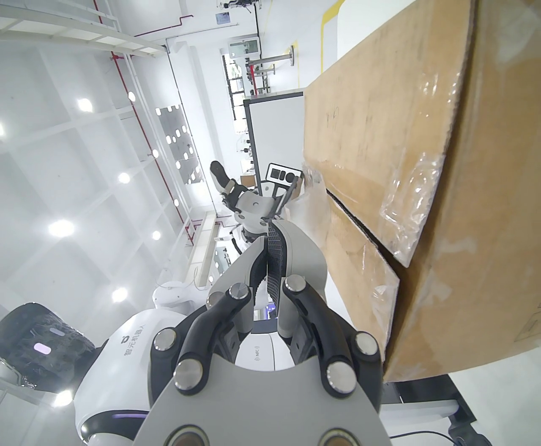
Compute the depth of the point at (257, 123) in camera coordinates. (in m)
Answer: Maybe 0.874 m.
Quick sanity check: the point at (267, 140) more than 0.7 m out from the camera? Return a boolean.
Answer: True
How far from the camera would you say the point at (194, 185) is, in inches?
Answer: Around 277.8 in.
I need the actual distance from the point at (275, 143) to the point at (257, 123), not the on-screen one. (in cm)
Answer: My estimate is 11.5 cm.
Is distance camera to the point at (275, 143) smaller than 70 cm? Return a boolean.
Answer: False
